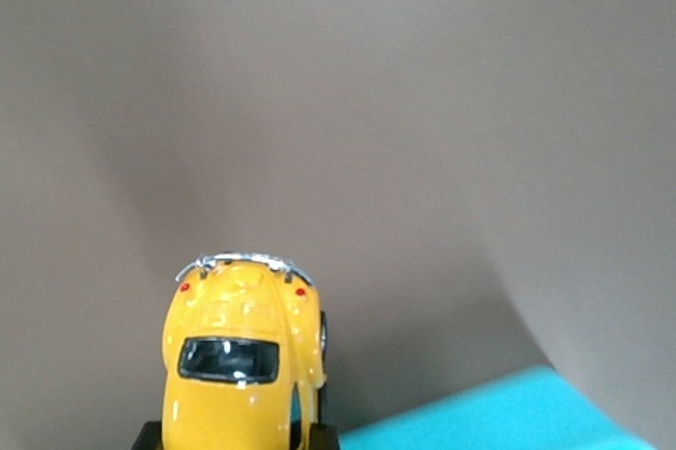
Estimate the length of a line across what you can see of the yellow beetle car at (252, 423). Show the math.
Physical span ≈ 4.0 cm
Edges: (164, 421), (309, 425)
Span in the image = √((309 − 164)² + (425 − 421)²) = 145 px
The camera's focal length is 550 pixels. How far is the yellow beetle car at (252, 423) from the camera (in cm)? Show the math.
Distance = focal length × physical span ÷ span in the image = 550 × 4.0 ÷ 145 = 15.2 cm
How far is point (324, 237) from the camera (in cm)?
31.5
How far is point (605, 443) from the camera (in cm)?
22.2
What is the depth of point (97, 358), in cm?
35.1
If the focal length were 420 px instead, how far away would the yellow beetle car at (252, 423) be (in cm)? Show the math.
Distance = focal length × physical span ÷ span in the image = 420 × 4.0 ÷ 145 = 11.6 cm
